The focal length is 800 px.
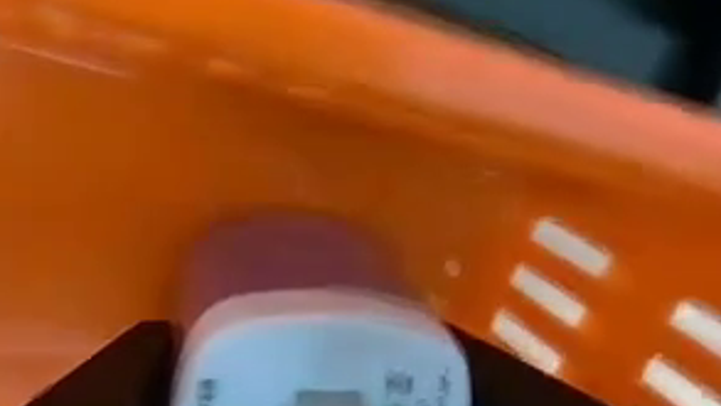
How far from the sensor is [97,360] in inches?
3.37

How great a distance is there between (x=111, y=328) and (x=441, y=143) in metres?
0.052

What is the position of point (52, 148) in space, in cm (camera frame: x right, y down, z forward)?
(-3.9, -0.7, 9.6)

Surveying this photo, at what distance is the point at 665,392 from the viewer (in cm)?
10.2

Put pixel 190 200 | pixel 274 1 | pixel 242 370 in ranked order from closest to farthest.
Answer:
1. pixel 274 1
2. pixel 242 370
3. pixel 190 200

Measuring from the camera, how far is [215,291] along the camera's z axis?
85 mm

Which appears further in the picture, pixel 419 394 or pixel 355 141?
pixel 355 141

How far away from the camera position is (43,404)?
0.073 m

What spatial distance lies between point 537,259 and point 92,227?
0.061 m

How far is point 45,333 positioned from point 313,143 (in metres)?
0.045

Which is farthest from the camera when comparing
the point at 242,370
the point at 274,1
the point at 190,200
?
the point at 190,200

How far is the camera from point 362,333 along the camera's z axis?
0.256 feet

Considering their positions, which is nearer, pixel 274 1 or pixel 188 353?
pixel 274 1

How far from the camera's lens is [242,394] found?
7.6 cm

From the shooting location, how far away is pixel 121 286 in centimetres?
10.5

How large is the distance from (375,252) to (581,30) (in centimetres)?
3.4

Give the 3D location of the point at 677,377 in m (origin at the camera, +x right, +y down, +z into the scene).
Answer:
(0.036, 0.021, 0.101)

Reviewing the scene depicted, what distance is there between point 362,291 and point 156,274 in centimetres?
3.5

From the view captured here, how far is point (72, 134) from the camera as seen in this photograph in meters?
0.097

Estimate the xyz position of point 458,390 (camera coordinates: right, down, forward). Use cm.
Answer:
(0.9, 1.9, 8.3)

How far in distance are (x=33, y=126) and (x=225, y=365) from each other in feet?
0.138

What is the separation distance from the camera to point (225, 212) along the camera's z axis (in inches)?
4.24

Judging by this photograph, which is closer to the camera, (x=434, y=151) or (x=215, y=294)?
(x=215, y=294)
